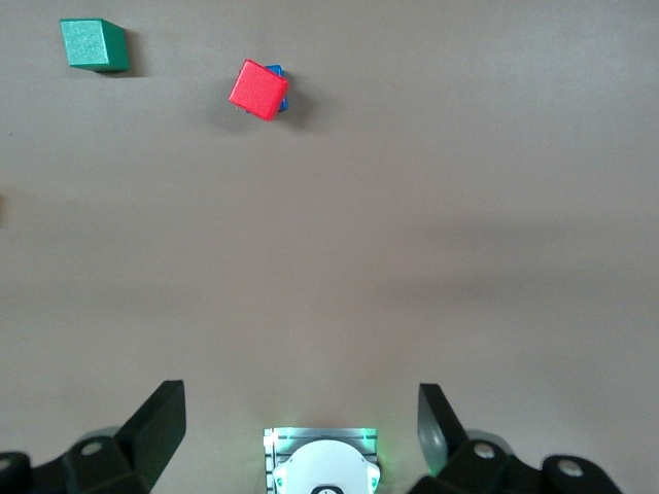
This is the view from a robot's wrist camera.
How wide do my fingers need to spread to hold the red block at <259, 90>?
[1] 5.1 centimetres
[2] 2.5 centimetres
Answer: 1
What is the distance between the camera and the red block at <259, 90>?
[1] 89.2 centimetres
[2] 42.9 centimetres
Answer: 2
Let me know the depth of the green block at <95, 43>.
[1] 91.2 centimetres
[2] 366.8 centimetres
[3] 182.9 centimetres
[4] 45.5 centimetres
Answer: 4
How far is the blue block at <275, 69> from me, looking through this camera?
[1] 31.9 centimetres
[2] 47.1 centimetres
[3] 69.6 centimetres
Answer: 2
